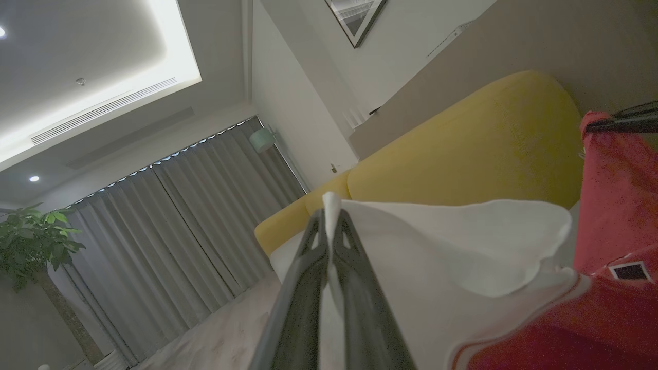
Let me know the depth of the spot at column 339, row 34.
1.74 m.
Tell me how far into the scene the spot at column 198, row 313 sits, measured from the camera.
3.06 m.
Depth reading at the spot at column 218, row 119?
3.40 m.
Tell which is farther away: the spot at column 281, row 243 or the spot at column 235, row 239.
The spot at column 235, row 239.
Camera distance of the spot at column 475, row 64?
0.88 m.
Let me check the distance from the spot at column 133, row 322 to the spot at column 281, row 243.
2.06 m.
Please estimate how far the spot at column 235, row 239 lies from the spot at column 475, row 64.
3.18 m.
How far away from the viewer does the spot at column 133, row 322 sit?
2.84 m.
